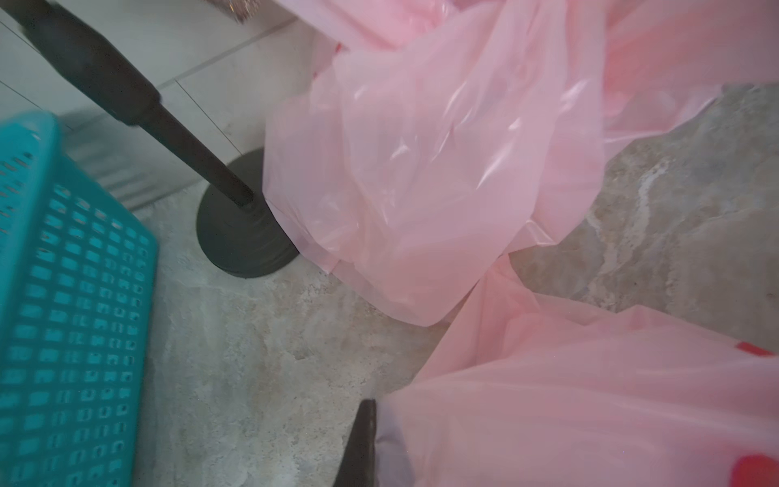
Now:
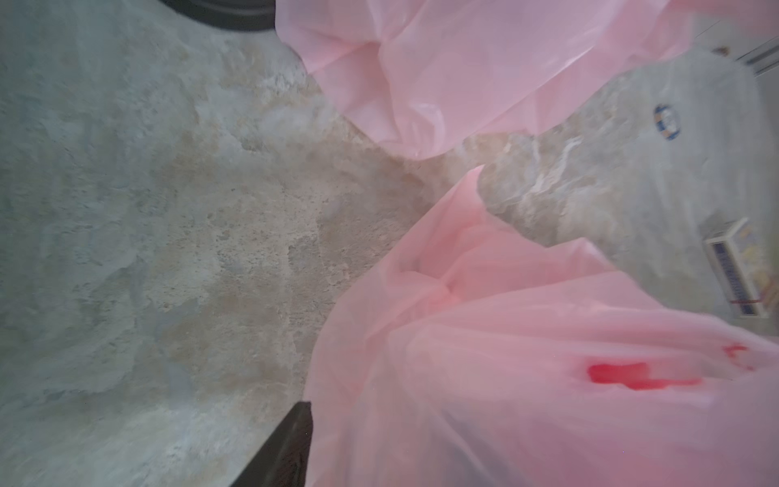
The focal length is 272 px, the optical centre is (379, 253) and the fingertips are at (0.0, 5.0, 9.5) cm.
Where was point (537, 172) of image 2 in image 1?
[602, 245]
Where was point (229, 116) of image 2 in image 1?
[284, 337]
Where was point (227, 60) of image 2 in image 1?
[276, 294]
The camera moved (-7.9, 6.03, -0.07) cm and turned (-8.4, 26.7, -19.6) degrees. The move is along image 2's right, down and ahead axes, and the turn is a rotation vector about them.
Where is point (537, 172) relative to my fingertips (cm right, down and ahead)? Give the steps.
Same point in image 1: (602, 245)
Lens distortion: small
Corrected for the turn = (602, 245) rotated by (8.4, -26.7, 19.6) degrees = (440, 252)
Shift in x = 440 - 537 = -97 px
Pixels from centre = 440 - 379 = 61 px
Depth = (focal length · move right - pixels from centre · move ahead) / shift = (272 · (-7.9) - 61 · (-0.07)) / (-97) = (-2148.8 - (-4.27)) / (-97) = -2144.53 / (-97) = 22.1 cm
Right of the camera ≈ 12.8 cm
Down from the camera ≈ -6.2 cm
Offset = (right, down, depth) - fingertips = (12.8, -6.2, 22.1) - (0.0, 5.0, 9.5) = (12.8, -11.2, 12.6) cm
Between the fingers? no
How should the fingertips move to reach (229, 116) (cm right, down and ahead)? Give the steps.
Same point in image 1: (284, 337)
Lens distortion: small
Corrected for the turn = (284, 337) rotated by (8.4, -26.7, 19.6) degrees = (79, 243)
Shift in x = 79 - 229 = -150 px
Pixels from centre = 79 - 379 = -300 px
Depth = (focal length · move right - pixels from centre · move ahead) / shift = (272 · (-7.9) - (-300) · (-0.07)) / (-150) = (-2148.8 - 21) / (-150) = -2169.8 / (-150) = 14.5 cm
Right of the camera ≈ -8.0 cm
Down from the camera ≈ -6.9 cm
Offset = (right, down, depth) - fingertips = (-8.0, -6.9, 14.5) - (0.0, 5.0, 9.5) = (-8.0, -11.9, 5.0) cm
Between the fingers? no
